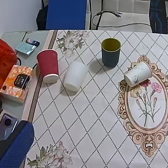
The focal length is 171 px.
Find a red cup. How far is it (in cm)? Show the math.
Pixel: (48, 65)
Edges: (46, 49), (49, 84)
Size in pixels = sqrt((49 - 46)**2 + (84 - 49)**2) = 35 px
True size ~ 13.2 cm
Depth = focal length * true size / size in pixels = 171 * 13.2 / 35 = 64.5 cm
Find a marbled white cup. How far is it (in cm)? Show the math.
Pixel: (137, 74)
Edges: (125, 80), (149, 67)
Size in pixels = sqrt((149 - 125)**2 + (80 - 67)**2) = 27 px
True size ~ 9.9 cm
Depth = focal length * true size / size in pixels = 171 * 9.9 / 27 = 62.7 cm
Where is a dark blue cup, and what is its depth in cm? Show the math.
Pixel: (111, 52)
Edges: (110, 37), (110, 68)
Size in pixels = 68 - 37 = 31 px
True size ~ 11.9 cm
Depth = focal length * true size / size in pixels = 171 * 11.9 / 31 = 65.6 cm
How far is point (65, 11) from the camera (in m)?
1.165
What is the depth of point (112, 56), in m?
0.624
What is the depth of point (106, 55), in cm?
62.2
